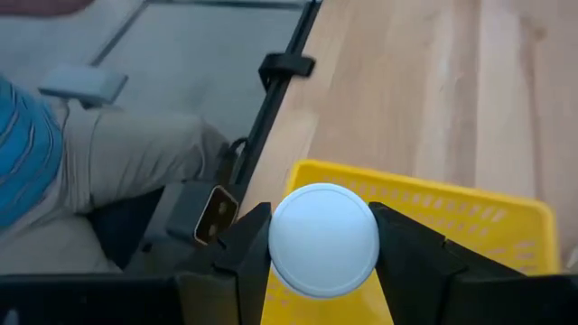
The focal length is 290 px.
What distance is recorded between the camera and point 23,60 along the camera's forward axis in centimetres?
186.8

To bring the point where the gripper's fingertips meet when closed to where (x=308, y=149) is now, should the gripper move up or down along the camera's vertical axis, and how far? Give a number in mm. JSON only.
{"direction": "up", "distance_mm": 33}

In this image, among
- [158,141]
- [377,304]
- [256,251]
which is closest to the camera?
[256,251]

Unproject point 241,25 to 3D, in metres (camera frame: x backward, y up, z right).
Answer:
(-1.673, 0.796, -0.278)

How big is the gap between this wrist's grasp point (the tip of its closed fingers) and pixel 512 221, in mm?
139

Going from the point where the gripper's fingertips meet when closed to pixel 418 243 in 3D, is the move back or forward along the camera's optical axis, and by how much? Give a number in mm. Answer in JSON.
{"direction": "back", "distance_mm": 38}

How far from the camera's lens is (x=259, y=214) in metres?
0.092

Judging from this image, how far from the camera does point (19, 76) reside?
1799 mm

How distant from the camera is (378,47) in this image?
32.9cm

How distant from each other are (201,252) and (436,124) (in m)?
0.265

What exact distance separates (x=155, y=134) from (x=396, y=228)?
0.589 m

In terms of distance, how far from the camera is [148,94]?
1.551 metres

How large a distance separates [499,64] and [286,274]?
315mm

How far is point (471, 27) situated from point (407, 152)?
17.5 cm

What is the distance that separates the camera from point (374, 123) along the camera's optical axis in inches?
11.23

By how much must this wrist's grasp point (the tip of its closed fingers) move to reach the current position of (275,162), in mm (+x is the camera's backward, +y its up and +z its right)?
(-177, 21, -24)

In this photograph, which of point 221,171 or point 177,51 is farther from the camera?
point 177,51

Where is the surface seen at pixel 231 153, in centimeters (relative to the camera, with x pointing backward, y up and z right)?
(-26.3, 0.9, -5.2)

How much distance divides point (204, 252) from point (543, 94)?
332 mm

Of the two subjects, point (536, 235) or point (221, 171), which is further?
point (221, 171)

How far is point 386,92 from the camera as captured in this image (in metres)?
0.299

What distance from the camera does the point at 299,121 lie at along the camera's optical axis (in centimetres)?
30.3

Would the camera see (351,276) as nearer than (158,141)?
Yes

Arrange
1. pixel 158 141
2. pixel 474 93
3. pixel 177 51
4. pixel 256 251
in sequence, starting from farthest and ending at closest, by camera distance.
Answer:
pixel 177 51 → pixel 158 141 → pixel 474 93 → pixel 256 251

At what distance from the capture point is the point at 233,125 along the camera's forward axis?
1337 millimetres

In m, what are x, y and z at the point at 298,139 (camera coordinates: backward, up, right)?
(-0.292, 0.025, 0.008)

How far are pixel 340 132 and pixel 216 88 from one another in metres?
1.308
